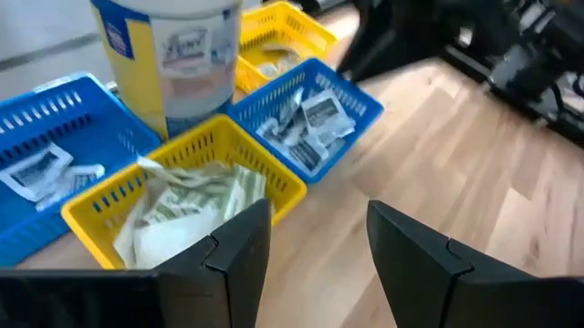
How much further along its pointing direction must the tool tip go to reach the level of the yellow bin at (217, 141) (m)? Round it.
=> It's 0.19 meters.
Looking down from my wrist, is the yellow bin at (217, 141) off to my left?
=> yes
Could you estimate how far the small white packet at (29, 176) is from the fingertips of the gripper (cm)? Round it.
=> Estimated at 29 centimeters.
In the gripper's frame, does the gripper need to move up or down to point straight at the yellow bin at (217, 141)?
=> Move the gripper down.
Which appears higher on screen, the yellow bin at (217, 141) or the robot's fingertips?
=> In the image, the yellow bin at (217, 141) appears higher than the robot's fingertips.
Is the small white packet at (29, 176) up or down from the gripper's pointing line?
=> Move down.
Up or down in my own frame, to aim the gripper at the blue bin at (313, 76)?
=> The gripper should go up.
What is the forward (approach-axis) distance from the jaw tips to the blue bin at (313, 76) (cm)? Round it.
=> Estimated 30 centimeters.
